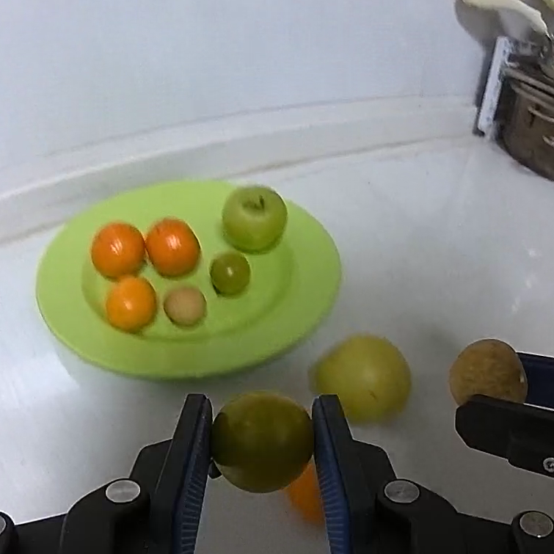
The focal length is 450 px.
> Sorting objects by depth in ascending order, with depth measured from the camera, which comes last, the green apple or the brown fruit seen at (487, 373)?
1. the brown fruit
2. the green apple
2
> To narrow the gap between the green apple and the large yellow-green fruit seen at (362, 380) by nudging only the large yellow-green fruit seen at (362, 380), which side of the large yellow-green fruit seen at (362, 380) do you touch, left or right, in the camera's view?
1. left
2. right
2
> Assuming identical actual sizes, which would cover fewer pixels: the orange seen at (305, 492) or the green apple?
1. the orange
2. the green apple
2
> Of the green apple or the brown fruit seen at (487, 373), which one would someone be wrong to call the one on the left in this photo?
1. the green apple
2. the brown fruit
2
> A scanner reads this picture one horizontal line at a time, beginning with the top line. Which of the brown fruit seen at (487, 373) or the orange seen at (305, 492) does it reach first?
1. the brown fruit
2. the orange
1
